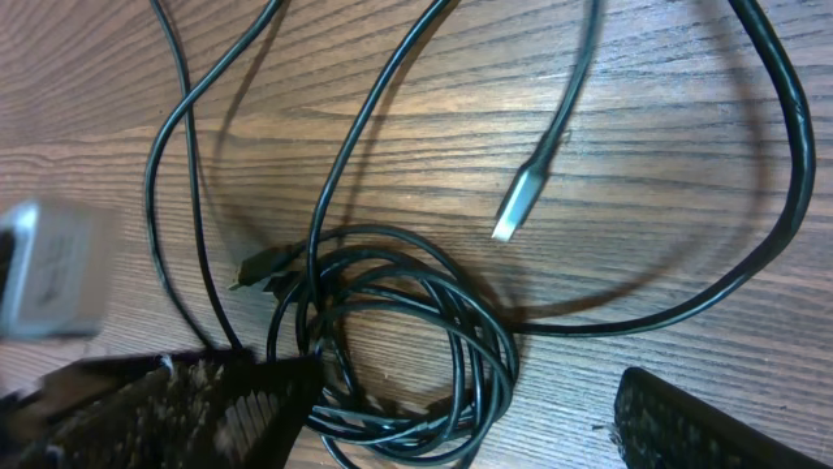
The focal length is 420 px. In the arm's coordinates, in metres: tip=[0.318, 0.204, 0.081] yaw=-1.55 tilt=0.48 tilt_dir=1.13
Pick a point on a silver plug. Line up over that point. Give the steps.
Silver plug: at (521, 206)
Spot straight below the gripper: (505, 274)
Gap right in the image ≈ 0.006 m
Gap up in the image ≈ 0.029 m
Image right, in the arm's axes = (cos(yaw), sin(yaw)) = (cos(-1.55), sin(-1.55)) = (0.021, -1.000)
Image up, in the arm's axes = (-sin(yaw), cos(yaw)) = (1.000, 0.021)
Move = gap right * image right + gap up * image up = 0.006 * (0.021, -1.000) + 0.029 * (1.000, 0.021) = (0.029, -0.005) m
Target = tip + move = (0.318, 0.204) + (0.029, -0.005) = (0.347, 0.199) m
Length of the move = sqrt(0.029^2 + (-0.005)^2) = 0.029 m
Already lined up (within 0.02 m)? 0.029 >= 0.02, so no
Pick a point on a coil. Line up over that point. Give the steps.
Coil: at (392, 331)
Spot straight below the gripper: (505, 274)
Gap right in the image ≈ -0.053 m
Gap up in the image ≈ -0.037 m
Image right, in the arm's axes = (cos(yaw), sin(yaw)) = (cos(-1.55), sin(-1.55)) = (0.021, -1.000)
Image up, in the arm's axes = (-sin(yaw), cos(yaw)) = (1.000, 0.021)
Move = gap right * image right + gap up * image up = -0.053 * (0.021, -1.000) + (-0.037) * (1.000, 0.021) = (-0.038, 0.052) m
Target = tip + move = (0.318, 0.204) + (-0.038, 0.052) = (0.280, 0.256) m
Length of the move = sqrt((-0.038)^2 + 0.052^2) = 0.064 m
Already lined up (within 0.02 m)? 0.064 >= 0.02, so no
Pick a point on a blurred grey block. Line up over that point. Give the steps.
Blurred grey block: at (46, 266)
Spot straight below the gripper: (505, 274)
Gap right in the image ≈ -0.114 m
Gap up in the image ≈ 0.017 m
Image right, in the arm's axes = (cos(yaw), sin(yaw)) = (cos(-1.55), sin(-1.55)) = (0.021, -1.000)
Image up, in the arm's axes = (-sin(yaw), cos(yaw)) = (1.000, 0.021)
Move = gap right * image right + gap up * image up = -0.114 * (0.021, -1.000) + 0.017 * (1.000, 0.021) = (0.015, 0.114) m
Target = tip + move = (0.318, 0.204) + (0.015, 0.114) = (0.333, 0.318) m
Length of the move = sqrt(0.015^2 + 0.114^2) = 0.115 m
Already lined up (within 0.02 m)? 0.115 >= 0.02, so no
